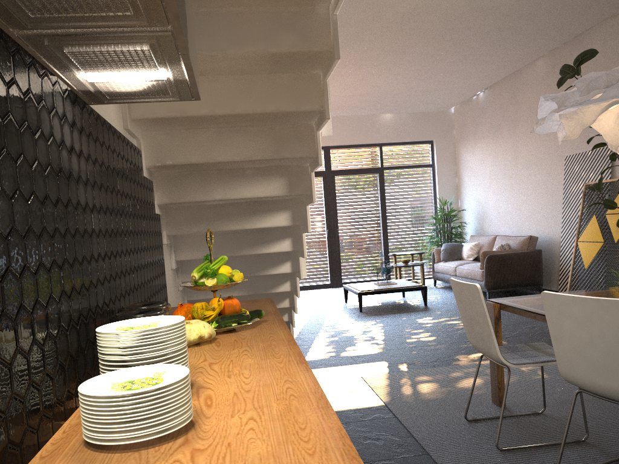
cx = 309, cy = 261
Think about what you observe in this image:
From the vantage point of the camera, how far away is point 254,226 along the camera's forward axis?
130 inches

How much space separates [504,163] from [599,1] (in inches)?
150

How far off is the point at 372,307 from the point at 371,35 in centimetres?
386

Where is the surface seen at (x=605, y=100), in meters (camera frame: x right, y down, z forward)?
(1.37, -0.74, 2.47)

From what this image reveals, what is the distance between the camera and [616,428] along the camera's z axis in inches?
121

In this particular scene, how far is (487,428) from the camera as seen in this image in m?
3.20

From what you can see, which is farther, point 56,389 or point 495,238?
point 495,238

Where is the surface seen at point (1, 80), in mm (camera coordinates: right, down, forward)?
(-585, -344, 1017)

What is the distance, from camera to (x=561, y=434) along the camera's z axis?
3044 millimetres

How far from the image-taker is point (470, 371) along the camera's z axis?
440 cm

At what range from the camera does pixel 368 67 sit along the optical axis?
290 inches

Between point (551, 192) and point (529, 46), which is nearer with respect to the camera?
point (529, 46)

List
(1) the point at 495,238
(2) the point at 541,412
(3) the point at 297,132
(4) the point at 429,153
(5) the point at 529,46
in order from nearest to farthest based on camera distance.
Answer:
(3) the point at 297,132
(2) the point at 541,412
(5) the point at 529,46
(1) the point at 495,238
(4) the point at 429,153

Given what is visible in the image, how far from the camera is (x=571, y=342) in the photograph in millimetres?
2358

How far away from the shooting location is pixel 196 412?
1212 millimetres

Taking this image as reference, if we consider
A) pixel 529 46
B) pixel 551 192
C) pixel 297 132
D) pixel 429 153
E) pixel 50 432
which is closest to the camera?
pixel 50 432

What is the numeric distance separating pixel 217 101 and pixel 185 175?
0.67m

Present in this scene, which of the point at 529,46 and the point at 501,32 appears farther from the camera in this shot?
the point at 529,46

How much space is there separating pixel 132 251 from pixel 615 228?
6125 millimetres

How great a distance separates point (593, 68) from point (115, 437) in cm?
762

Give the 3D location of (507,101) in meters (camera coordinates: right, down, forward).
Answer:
(3.33, -2.69, 9.01)

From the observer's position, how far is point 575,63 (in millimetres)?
5586

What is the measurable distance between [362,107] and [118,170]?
331 inches
